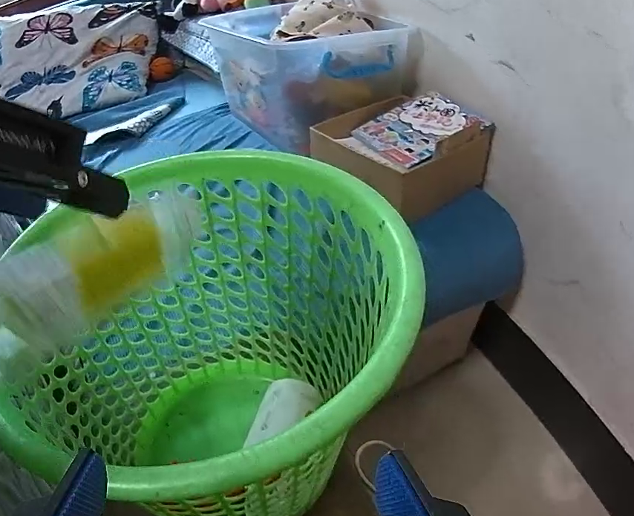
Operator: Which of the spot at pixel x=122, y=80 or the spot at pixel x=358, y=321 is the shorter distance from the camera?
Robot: The spot at pixel x=358, y=321
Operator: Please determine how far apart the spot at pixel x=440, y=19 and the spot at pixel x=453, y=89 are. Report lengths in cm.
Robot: Around 13.8 centimetres
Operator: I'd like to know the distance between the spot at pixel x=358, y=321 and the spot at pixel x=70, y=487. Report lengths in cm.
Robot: Around 25.8 centimetres
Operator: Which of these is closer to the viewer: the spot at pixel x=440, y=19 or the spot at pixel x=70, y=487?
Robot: The spot at pixel x=70, y=487
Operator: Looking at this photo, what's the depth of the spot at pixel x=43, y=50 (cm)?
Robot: Around 121.3 centimetres
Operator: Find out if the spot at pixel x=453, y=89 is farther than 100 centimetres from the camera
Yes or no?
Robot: No
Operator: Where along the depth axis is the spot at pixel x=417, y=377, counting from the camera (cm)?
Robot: Around 87.3 centimetres
